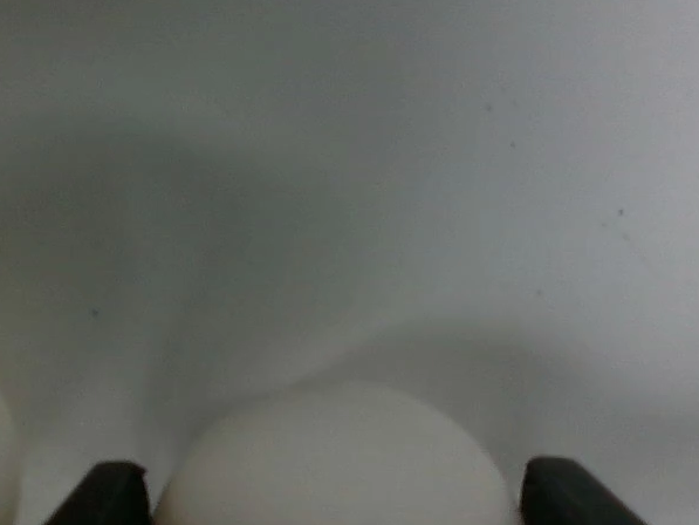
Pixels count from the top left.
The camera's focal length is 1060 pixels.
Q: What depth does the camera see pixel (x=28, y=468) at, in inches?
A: 5.0
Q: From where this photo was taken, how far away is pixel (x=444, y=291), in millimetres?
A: 128
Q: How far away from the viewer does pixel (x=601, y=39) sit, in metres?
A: 0.126
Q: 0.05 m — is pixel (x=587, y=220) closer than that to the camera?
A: No
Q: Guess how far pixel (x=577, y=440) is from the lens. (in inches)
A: 5.2
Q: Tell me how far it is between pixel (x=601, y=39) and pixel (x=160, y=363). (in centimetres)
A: 6.5
